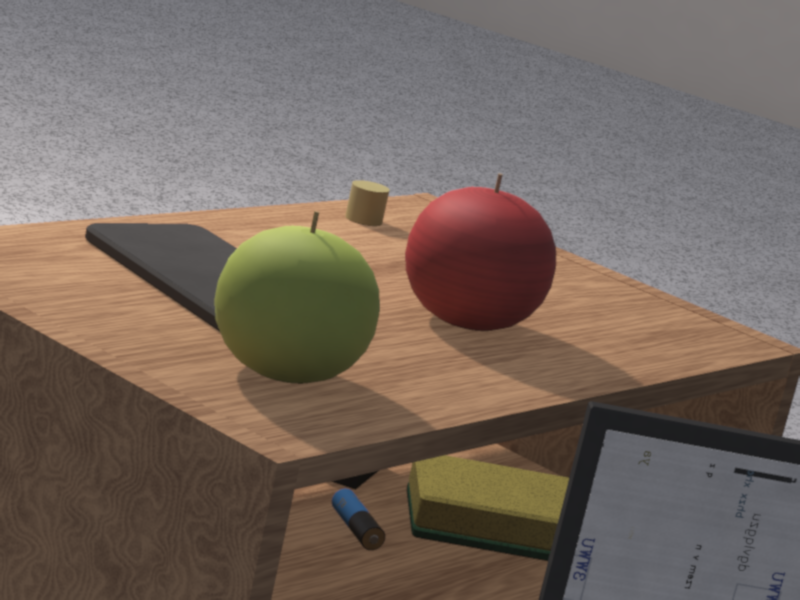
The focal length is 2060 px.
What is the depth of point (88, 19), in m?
3.892
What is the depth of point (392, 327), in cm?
107.0
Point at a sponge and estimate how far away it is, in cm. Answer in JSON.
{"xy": [485, 506], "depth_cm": 115.1}
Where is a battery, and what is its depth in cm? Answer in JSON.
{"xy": [358, 519], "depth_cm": 113.0}
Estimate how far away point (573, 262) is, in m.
1.275
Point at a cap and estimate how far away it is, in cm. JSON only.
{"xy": [367, 203], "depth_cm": 125.0}
